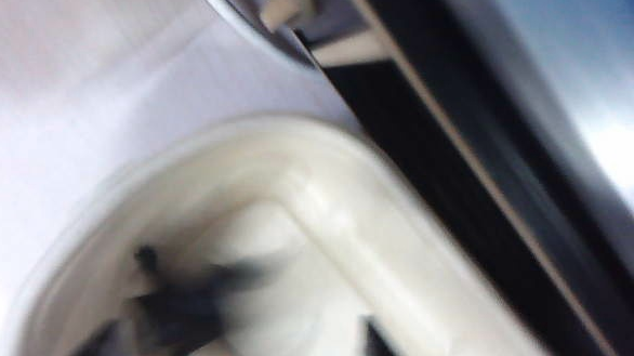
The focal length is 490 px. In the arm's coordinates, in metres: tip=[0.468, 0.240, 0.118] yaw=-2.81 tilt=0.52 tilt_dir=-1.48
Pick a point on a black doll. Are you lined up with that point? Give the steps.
Black doll: at (175, 304)
Going straight down, the gripper lands at: (243, 227)
Gap right in the picture ≈ -0.022 m
Gap up in the picture ≈ -0.024 m
Picture right, in the arm's axes = (cos(yaw), sin(yaw)) = (cos(-2.81), sin(-2.81)) = (-0.946, -0.326)
Picture up, in the arm's axes = (-sin(yaw), cos(yaw)) = (0.326, -0.946)
Move = gap right · picture right + gap up · picture up = -0.022 · (-0.946, -0.326) + (-0.024) · (0.326, -0.946) = (0.013, 0.030) m
Target = tip + move = (0.468, 0.240) + (0.013, 0.030) = (0.481, 0.270) m
Length of the move = √(0.013² + 0.030²) = 0.033 m
Lined up (within 0.02 m)? 0.033 ≥ 0.02, so no
